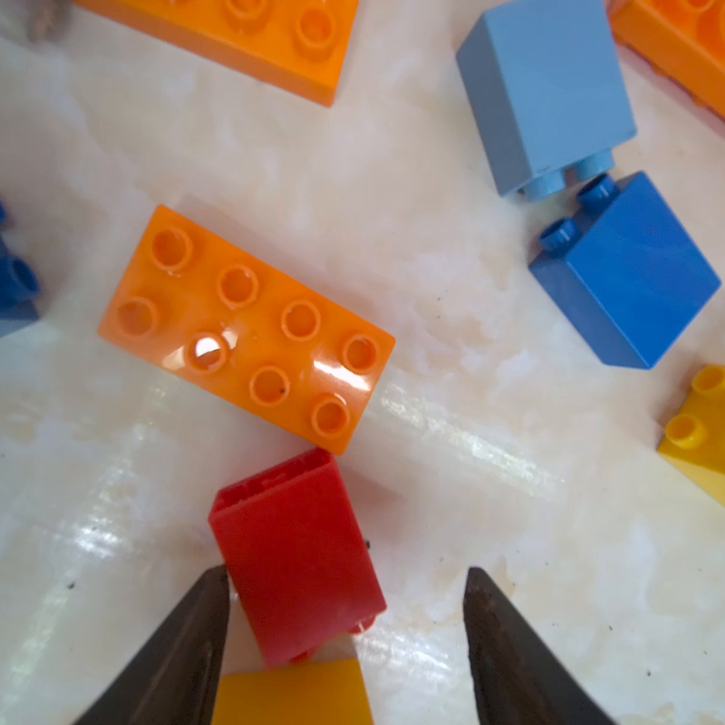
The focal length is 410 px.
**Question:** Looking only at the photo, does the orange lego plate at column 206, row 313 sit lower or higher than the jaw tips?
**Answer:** The orange lego plate at column 206, row 313 is higher in the photo.

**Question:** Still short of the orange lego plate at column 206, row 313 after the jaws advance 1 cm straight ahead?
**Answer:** Yes.

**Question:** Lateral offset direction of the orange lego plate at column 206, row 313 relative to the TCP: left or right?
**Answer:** I'm going with left.

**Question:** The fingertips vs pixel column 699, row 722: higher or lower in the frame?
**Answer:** The fingertips are higher in the frame.

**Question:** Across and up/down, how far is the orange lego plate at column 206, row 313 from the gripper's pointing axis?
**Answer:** Go 3.2 cm left and 5.4 cm up.

